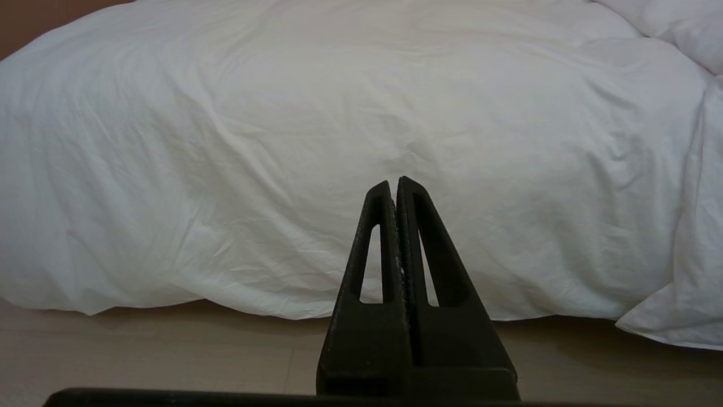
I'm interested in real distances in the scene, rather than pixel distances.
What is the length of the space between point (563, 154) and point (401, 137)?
8.74 inches

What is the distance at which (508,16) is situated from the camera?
74.0 cm

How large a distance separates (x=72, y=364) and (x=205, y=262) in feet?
1.558

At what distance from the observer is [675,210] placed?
50.6 cm

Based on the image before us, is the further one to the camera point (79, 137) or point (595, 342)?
point (595, 342)

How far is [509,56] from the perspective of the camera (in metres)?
0.556

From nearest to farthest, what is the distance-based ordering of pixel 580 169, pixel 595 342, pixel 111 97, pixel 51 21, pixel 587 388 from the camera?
pixel 580 169
pixel 111 97
pixel 587 388
pixel 595 342
pixel 51 21

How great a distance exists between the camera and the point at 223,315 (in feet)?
2.869

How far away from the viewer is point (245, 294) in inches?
25.79

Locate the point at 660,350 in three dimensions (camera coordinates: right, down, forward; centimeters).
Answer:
(64.8, 30.9, 80.1)

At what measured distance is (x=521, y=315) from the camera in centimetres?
64.2

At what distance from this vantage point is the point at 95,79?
0.565 metres

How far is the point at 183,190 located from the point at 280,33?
32.1 centimetres

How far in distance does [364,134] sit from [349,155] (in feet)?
0.120

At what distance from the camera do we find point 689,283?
49.8 centimetres

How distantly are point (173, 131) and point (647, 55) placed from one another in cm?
73.5

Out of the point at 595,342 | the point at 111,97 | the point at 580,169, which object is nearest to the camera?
the point at 580,169

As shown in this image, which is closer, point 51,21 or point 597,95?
point 597,95

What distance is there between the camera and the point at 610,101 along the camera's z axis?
50.8 cm

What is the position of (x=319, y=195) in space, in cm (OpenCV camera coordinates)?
(-6.2, -1.9, 54.5)

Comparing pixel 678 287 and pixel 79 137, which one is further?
pixel 79 137

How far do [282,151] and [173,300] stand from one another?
0.376 meters

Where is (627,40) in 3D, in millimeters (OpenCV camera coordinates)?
(452, -287, 628)
